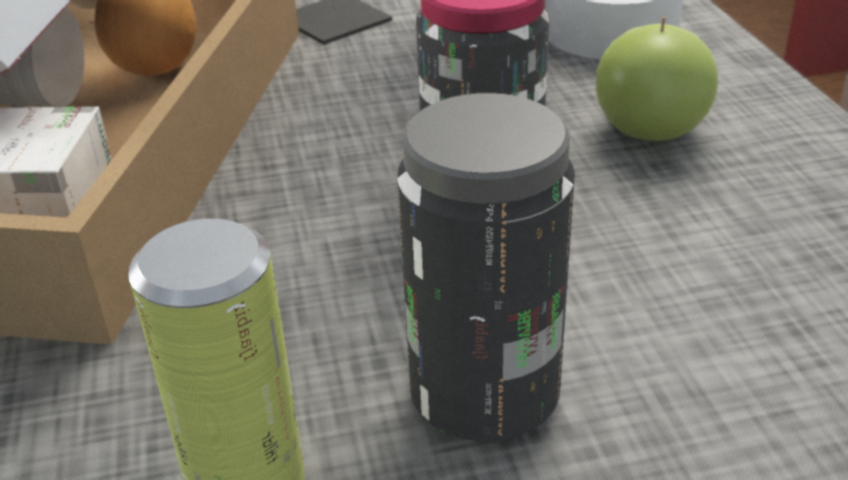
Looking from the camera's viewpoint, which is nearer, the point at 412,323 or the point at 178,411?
the point at 178,411

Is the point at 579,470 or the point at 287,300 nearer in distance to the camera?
the point at 579,470

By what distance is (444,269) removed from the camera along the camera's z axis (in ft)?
1.329

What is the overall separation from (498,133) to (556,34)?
0.433m

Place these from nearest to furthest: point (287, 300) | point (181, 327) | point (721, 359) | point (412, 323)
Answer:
point (181, 327) < point (412, 323) < point (721, 359) < point (287, 300)

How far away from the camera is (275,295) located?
38.3cm

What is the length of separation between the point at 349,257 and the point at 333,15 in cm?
35.4

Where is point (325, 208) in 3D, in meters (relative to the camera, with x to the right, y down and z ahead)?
(-0.063, -0.020, 0.631)

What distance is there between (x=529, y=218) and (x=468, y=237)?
25 mm

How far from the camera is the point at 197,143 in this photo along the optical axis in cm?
63.5

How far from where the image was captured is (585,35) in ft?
2.576

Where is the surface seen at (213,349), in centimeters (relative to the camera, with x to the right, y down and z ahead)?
(-7.8, 4.1, 36.5)

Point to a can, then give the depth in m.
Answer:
(219, 351), 0.366 m

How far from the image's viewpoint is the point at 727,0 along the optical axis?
10.475ft

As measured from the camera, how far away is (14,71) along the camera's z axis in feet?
2.148

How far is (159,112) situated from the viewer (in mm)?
586

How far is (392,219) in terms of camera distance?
0.619m

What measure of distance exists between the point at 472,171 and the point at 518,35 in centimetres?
20.1
